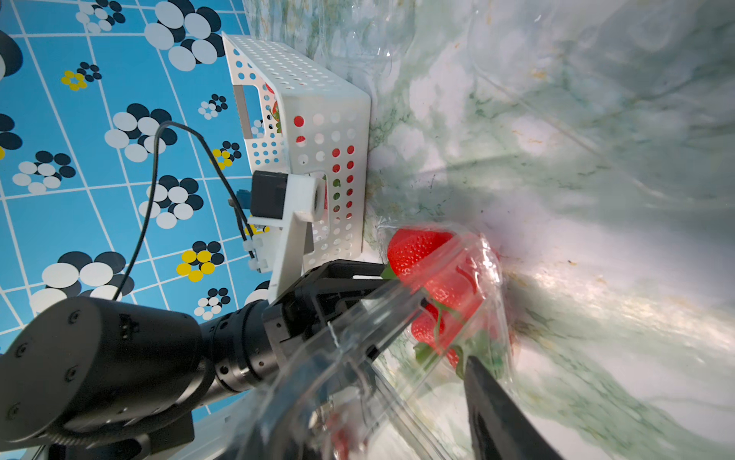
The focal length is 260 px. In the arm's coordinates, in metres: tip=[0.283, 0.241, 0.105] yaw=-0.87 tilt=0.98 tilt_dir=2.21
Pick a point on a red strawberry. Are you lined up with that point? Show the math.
Red strawberry: at (412, 245)
Going straight down, the gripper lands at: (522, 283)
Gap right in the picture ≈ -0.056 m
Gap up in the picture ≈ 0.007 m
Picture right, in the arm's axes = (cos(yaw), sin(yaw)) = (cos(-0.87), sin(-0.87)) = (0.645, -0.764)
Picture up, in the arm's axes = (-sin(yaw), cos(yaw)) = (0.764, 0.645)
Move = gap right × picture right + gap up × picture up = -0.056 × (0.645, -0.764) + 0.007 × (0.764, 0.645) = (-0.031, 0.047) m
New position = tip + move = (0.283, 0.241) + (-0.031, 0.047) = (0.252, 0.288) m
Distance to move = √((-0.031)² + 0.047²) = 0.056 m
Lined up (within 0.02 m)? 0.056 ≥ 0.02, so no
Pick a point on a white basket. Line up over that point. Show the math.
White basket: at (322, 106)
Going straight down, the gripper lands at: (522, 283)
Gap right in the picture ≈ -0.155 m
Gap up in the picture ≈ 0.084 m
Picture right, in the arm's axes = (cos(yaw), sin(yaw)) = (cos(-0.87), sin(-0.87)) = (0.645, -0.764)
Picture up, in the arm's axes = (-sin(yaw), cos(yaw)) = (0.764, 0.645)
Move = gap right × picture right + gap up × picture up = -0.155 × (0.645, -0.764) + 0.084 × (0.764, 0.645) = (-0.036, 0.173) m
New position = tip + move = (0.283, 0.241) + (-0.036, 0.173) = (0.247, 0.414) m
Distance to move = √((-0.036)² + 0.173²) = 0.177 m
Lined up already (within 0.02 m)? 0.177 ≥ 0.02, so no
